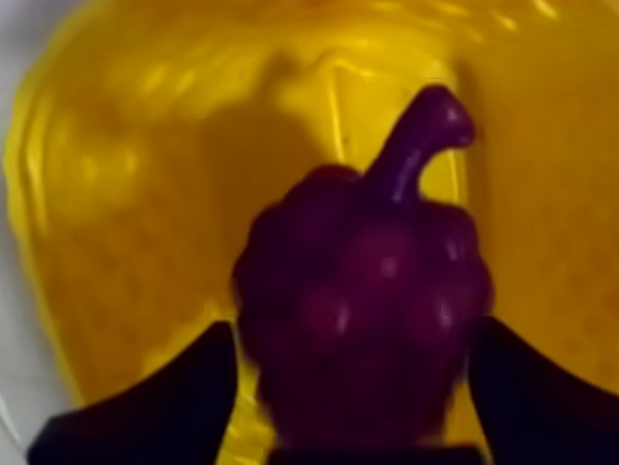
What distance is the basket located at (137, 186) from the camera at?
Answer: 179 mm
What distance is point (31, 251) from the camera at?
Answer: 121 mm
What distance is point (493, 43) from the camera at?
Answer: 168 mm
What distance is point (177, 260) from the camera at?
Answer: 204 mm
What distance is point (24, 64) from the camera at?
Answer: 221 mm
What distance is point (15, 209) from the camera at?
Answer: 116 mm
